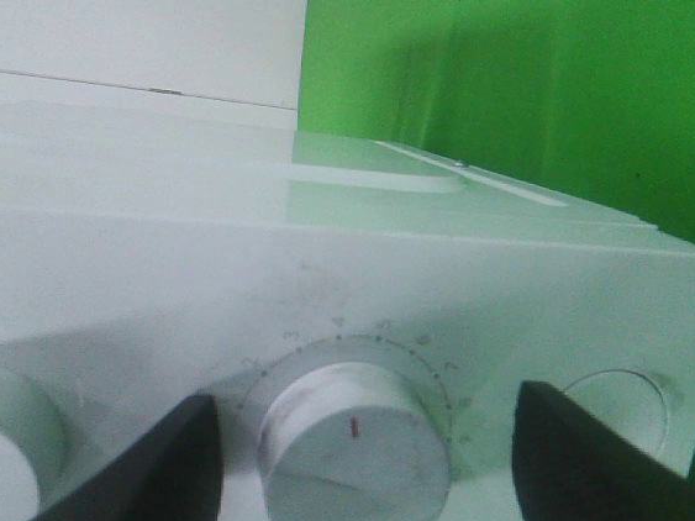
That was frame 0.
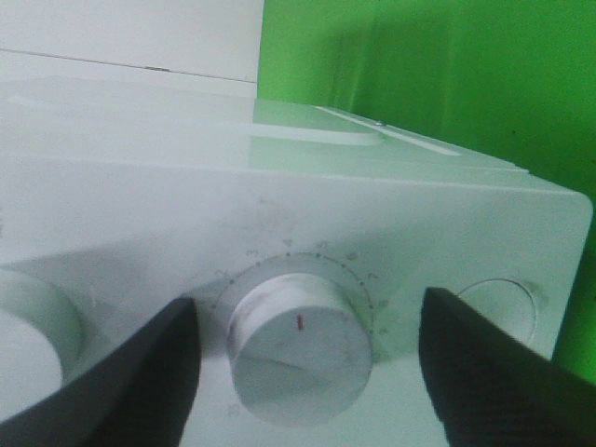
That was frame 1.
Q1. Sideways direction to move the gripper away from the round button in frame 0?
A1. left

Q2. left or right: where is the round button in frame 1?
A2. right

